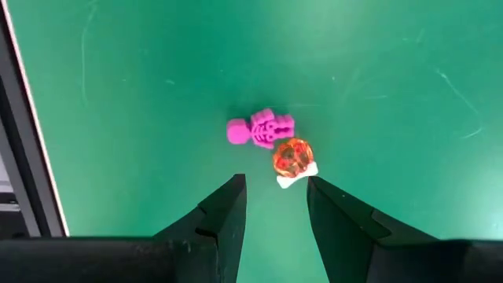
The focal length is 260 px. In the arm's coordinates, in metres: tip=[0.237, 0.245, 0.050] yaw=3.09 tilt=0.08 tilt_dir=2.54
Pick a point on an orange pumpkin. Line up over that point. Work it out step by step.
Orange pumpkin: at (292, 156)
Spot straight below the gripper: (273, 163)
Gap right in the picture ≈ 0.009 m
Gap up in the picture ≈ 0.005 m
Picture right, in the arm's axes = (cos(yaw), sin(yaw)) = (cos(3.09), sin(3.09)) = (-0.999, 0.052)
Picture up, in the arm's axes = (-sin(yaw), cos(yaw)) = (-0.052, -0.999)
Move = gap right × picture right + gap up × picture up = 0.009 × (-0.999, 0.052) + 0.005 × (-0.052, -0.999) = (-0.009, -0.005) m
New position = tip + move = (0.237, 0.245) + (-0.009, -0.005) = (0.228, 0.240) m
Length of the move = √((-0.009)² + (-0.005)²) = 0.010 m
Lined up to begin with (within 0.02 m)? 0.010 < 0.02, so yes
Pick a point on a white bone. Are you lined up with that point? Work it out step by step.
White bone: at (296, 177)
Spot straight below the gripper: (273, 163)
Gap right in the picture ≈ 0.011 m
Gap up in the picture ≈ -0.005 m
Picture right, in the arm's axes = (cos(yaw), sin(yaw)) = (cos(3.09), sin(3.09)) = (-0.999, 0.052)
Picture up, in the arm's axes = (-sin(yaw), cos(yaw)) = (-0.052, -0.999)
Move = gap right × picture right + gap up × picture up = 0.011 × (-0.999, 0.052) + (-0.005) × (-0.052, -0.999) = (-0.011, 0.006) m
New position = tip + move = (0.237, 0.245) + (-0.011, 0.006) = (0.226, 0.251) m
Length of the move = √((-0.011)² + 0.006²) = 0.013 m
Lined up (within 0.02 m)? 0.013 < 0.02, so yes
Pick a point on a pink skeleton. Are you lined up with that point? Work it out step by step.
Pink skeleton: at (259, 129)
Spot straight below the gripper: (273, 163)
Gap right in the picture ≈ -0.007 m
Gap up in the picture ≈ 0.018 m
Picture right, in the arm's axes = (cos(yaw), sin(yaw)) = (cos(3.09), sin(3.09)) = (-0.999, 0.052)
Picture up, in the arm's axes = (-sin(yaw), cos(yaw)) = (-0.052, -0.999)
Move = gap right × picture right + gap up × picture up = -0.007 × (-0.999, 0.052) + 0.018 × (-0.052, -0.999) = (0.006, -0.018) m
New position = tip + move = (0.237, 0.245) + (0.006, -0.018) = (0.243, 0.227) m
Length of the move = √(0.006² + (-0.018)²) = 0.019 m
Lined up (within 0.02 m)? 0.019 < 0.02, so yes
